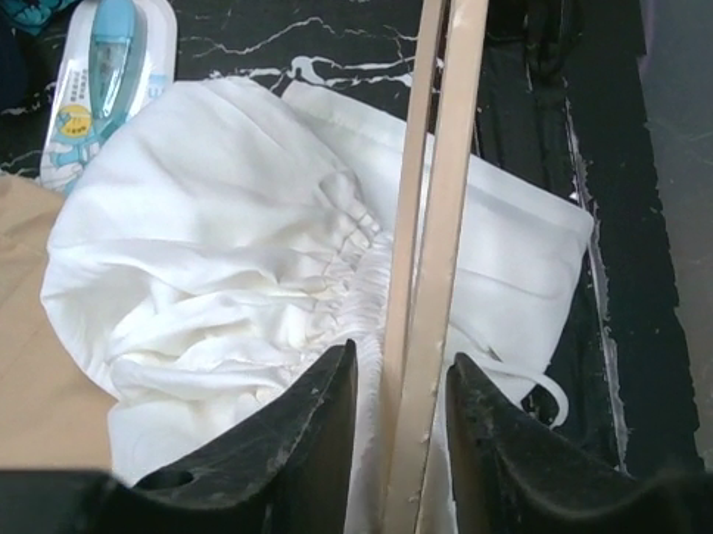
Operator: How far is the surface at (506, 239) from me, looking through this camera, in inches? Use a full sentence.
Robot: The distance from the camera to the surface at (506, 239) is 15.6 inches.
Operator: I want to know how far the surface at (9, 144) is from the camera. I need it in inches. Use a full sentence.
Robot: The surface at (9, 144) has a depth from the camera of 17.1 inches.
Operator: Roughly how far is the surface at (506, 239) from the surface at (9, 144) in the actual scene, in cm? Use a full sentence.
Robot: From the surface at (506, 239) to the surface at (9, 144) it is 32.8 centimetres.
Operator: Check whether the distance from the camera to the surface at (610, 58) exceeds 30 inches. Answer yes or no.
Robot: No.
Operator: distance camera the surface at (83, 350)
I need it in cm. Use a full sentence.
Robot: The distance between the lens and the surface at (83, 350) is 28.7 centimetres.
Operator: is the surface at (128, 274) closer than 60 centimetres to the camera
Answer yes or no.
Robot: Yes.
